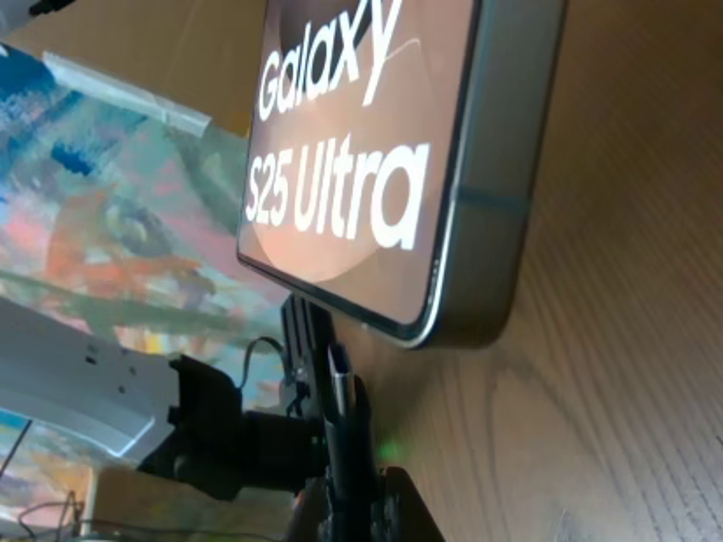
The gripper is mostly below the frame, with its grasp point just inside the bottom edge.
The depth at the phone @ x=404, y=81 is 5.9cm.
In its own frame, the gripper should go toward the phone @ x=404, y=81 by 0.7cm right and 6.8cm up.
